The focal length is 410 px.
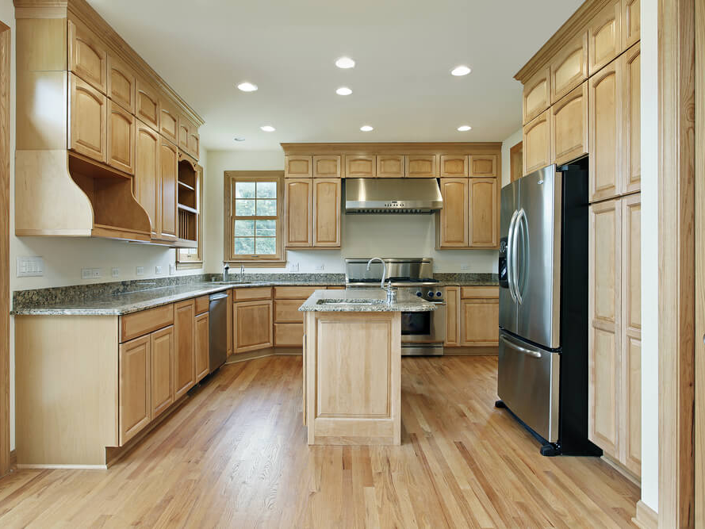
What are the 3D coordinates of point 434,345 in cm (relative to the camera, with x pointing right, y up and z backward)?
(102, -101, -509)

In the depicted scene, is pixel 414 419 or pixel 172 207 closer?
pixel 414 419

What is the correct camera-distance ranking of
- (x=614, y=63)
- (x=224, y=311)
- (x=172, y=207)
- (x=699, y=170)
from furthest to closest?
1. (x=224, y=311)
2. (x=172, y=207)
3. (x=614, y=63)
4. (x=699, y=170)

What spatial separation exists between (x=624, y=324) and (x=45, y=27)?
3.52m

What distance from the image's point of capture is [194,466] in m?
2.27

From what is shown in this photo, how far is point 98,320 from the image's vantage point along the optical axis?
88.7 inches

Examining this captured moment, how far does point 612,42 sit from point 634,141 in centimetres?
61

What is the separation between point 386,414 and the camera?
8.56 feet

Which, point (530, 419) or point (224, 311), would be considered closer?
point (530, 419)

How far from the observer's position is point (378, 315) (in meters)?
2.61

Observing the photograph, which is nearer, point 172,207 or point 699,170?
point 699,170

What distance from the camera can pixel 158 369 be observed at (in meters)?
2.74

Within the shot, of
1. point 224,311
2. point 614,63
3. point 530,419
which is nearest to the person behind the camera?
point 614,63

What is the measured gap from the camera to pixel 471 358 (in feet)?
16.4

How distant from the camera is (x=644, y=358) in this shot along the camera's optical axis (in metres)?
1.83

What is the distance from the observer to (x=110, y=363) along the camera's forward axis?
225 cm

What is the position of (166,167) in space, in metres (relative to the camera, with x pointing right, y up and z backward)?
(-1.63, 0.84, -3.52)

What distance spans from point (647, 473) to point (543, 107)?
2.31 m

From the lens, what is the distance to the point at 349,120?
4328 millimetres

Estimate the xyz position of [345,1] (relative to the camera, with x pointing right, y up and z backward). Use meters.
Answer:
(-0.04, 1.51, -2.34)

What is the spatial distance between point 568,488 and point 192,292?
307cm

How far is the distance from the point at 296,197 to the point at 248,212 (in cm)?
81

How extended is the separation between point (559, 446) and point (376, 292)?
1740 mm
